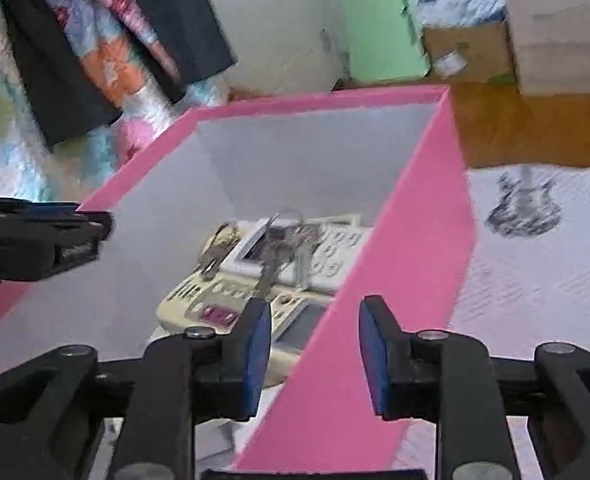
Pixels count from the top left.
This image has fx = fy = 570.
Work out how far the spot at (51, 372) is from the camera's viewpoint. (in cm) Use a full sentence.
The spot at (51, 372) lies at roughly 8.6 cm from the camera.
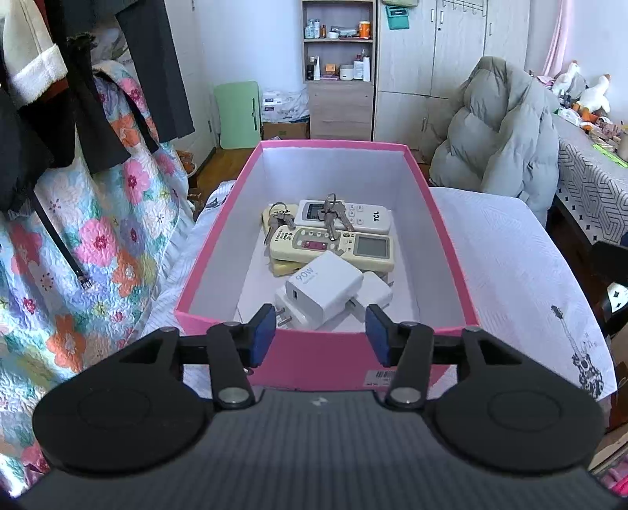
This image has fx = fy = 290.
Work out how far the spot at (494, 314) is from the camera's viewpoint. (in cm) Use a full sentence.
The spot at (494, 314) lies at roughly 28.8 cm from the camera.
